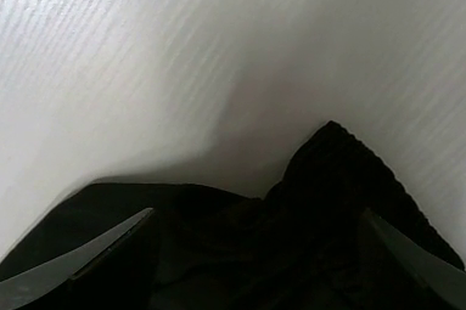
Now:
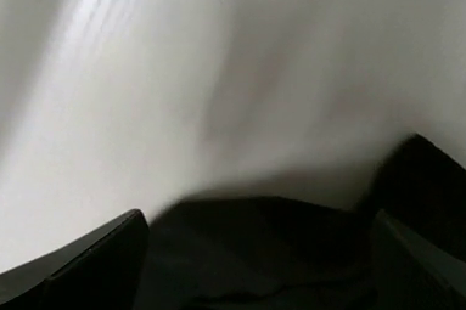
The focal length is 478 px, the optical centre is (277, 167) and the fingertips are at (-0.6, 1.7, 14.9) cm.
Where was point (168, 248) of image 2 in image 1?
[73, 230]
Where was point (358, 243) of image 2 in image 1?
[267, 228]
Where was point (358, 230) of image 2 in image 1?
[264, 219]
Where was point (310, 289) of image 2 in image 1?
[217, 276]
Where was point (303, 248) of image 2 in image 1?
[211, 233]
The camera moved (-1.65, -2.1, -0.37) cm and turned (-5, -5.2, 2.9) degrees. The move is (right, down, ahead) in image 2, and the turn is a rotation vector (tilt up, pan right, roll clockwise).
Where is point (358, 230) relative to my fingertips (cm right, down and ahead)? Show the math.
In image 1: (264, 219)
Lens distortion: small
Corrected for the turn = (264, 219) rotated by (5, 5.2, -2.9) degrees = (309, 177)
Disparity in y = 177 - 230 = -53 px
Pixels from centre = 177 - 167 = 10 px
Depth = (focal length * move down - pixels from centre * move ahead) / disparity = (478 * (-2.1) - 10 * (-0.37)) / (-53) = (-1003.8 - (-3.7)) / (-53) = -1000.1 / (-53) = 18.9 cm
Right of the camera = (x - centre x) * depth / focal length = (358 - 277) * 18.9 / 478 = 3.2 cm
Down from the camera = (y - centre y) * depth / focal length = (230 - 167) * 18.9 / 478 = 2.5 cm
From the fingertips = (right, down, depth) - fingertips = (3.2, 2.5, 18.9) - (-0.6, 1.7, 14.9) = (3.8, 0.8, 4.0) cm
Between the fingers? no
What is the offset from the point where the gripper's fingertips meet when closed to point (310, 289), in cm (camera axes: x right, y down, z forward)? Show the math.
In image 1: (217, 276)
Lens distortion: small
Corrected for the turn = (217, 276) rotated by (5, 5.2, -2.9) degrees = (266, 234)
Disparity in y = 234 - 289 = -55 px
Pixels from centre = 234 - 167 = 67 px
Depth = (focal length * move down - pixels from centre * move ahead) / disparity = (478 * (-2.1) - 67 * (-0.37)) / (-55) = (-1003.8 - (-24.79)) / (-55) = -979.01 / (-55) = 17.8 cm
Right of the camera = (x - centre x) * depth / focal length = (310 - 277) * 17.8 / 478 = 1.2 cm
Down from the camera = (y - centre y) * depth / focal length = (289 - 167) * 17.8 / 478 = 4.5 cm
From the fingertips = (right, down, depth) - fingertips = (1.2, 4.5, 17.8) - (-0.6, 1.7, 14.9) = (1.8, 2.8, 2.9) cm
Between the fingers? no
